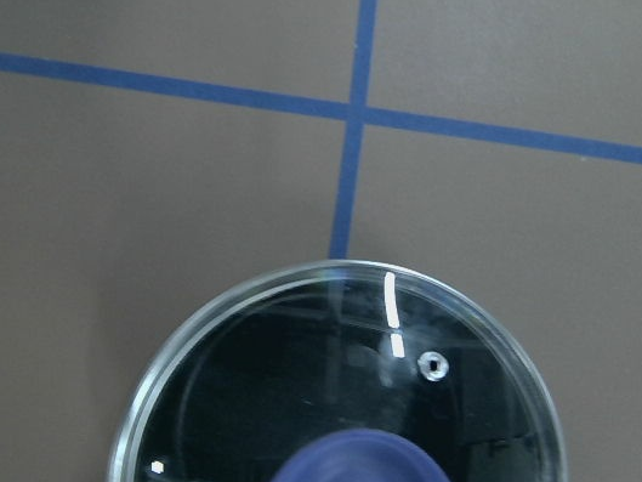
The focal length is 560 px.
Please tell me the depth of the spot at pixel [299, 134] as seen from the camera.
12.5 inches.
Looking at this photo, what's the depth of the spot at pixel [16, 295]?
11.6 inches.
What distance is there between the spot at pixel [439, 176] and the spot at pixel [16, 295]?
9.4 inches.
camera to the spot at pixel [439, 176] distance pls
12.6 inches.
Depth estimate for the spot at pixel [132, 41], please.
12.3 inches.
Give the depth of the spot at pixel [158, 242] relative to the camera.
12.0 inches.
